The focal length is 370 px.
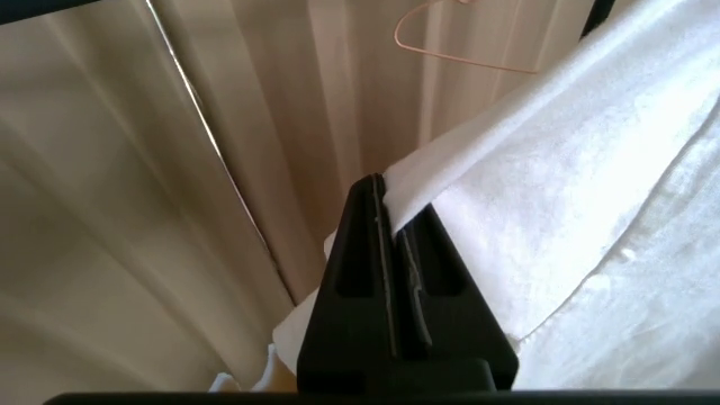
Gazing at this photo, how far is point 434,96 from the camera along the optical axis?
732mm

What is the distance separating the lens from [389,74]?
25.07 inches

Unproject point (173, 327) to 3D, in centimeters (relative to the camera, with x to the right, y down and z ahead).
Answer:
(-41.9, 29.1, 84.1)

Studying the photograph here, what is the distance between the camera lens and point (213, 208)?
661 mm

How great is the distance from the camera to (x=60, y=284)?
0.578 metres

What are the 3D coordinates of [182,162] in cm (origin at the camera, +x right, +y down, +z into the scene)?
(-26.5, -6.1, 56.1)

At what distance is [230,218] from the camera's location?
0.693 m

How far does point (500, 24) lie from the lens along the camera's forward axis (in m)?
0.672

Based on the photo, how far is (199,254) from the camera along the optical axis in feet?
2.412

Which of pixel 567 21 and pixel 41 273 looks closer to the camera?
pixel 41 273

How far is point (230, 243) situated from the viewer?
74.6 cm

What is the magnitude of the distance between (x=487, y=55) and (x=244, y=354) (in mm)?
973

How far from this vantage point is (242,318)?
955 mm

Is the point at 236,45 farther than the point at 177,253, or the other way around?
the point at 177,253

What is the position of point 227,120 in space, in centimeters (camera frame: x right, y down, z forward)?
(-19.0, -12.1, 54.4)

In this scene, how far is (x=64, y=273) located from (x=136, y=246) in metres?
0.106

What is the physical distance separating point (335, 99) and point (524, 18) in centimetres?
39.1

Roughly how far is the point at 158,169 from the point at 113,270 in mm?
224

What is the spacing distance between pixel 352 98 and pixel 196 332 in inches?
25.87

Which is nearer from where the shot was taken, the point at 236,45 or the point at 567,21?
the point at 236,45

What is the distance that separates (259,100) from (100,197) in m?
0.265
